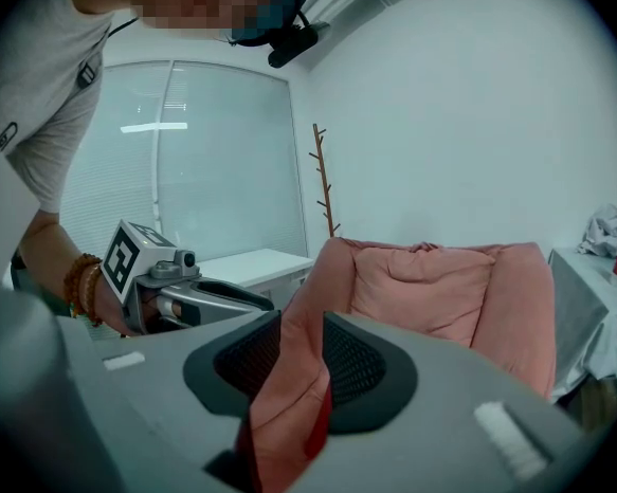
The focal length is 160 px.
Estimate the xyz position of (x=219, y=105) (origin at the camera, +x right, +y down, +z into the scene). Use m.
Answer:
(-0.705, -1.109, 0.894)

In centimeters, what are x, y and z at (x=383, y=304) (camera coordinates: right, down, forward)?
(20.4, 15.9, 40.4)

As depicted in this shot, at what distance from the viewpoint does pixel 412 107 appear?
0.667 metres

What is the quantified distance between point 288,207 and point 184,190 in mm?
822

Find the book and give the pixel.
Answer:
(318,419)

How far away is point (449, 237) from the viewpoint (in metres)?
0.738

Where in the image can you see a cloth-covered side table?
[603,288]

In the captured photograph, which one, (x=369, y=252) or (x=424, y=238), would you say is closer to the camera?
(x=369, y=252)

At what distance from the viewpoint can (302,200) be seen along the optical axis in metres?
1.514

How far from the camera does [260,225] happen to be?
48.56 inches

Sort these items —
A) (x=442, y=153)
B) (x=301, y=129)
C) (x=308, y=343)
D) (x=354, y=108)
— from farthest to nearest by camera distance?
(x=301, y=129), (x=354, y=108), (x=442, y=153), (x=308, y=343)

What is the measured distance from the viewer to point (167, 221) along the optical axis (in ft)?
2.702

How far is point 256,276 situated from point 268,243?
65.2 cm

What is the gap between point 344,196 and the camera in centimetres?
123.2

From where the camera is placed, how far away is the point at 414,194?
0.838 metres

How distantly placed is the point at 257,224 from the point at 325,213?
1.959 ft

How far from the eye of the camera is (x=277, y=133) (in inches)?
48.62

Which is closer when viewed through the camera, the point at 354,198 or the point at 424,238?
the point at 424,238

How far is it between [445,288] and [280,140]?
5.048 ft
